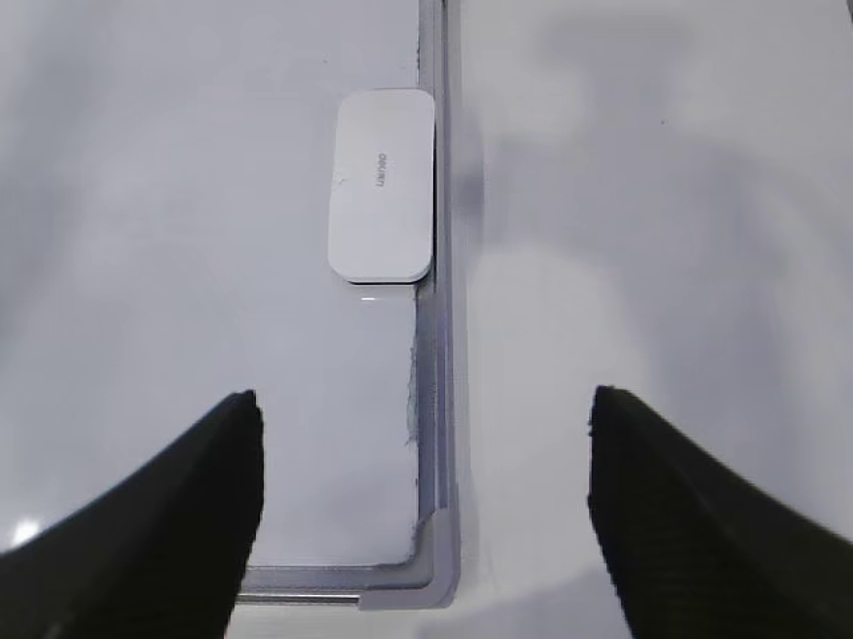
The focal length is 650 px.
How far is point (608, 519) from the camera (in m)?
0.110
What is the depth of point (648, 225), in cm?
41.4
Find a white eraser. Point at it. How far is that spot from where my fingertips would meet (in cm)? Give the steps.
Where the fingertips would meet: at (423, 432), depth ≈ 12.1 cm
White eraser: at (380, 207), depth ≈ 38.5 cm
Ahead = object depth - fingertip depth = 38.5 - 12.1 = 26.4 cm
Right of the fingertips ≈ -2.8 cm
Down from the fingertips ≈ -7.7 cm
Straight-line distance = √(ahead² + right² + down²) = √(26.4² + (-2.8)² + (-7.7)²) = 27.6 cm
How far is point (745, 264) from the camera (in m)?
0.402
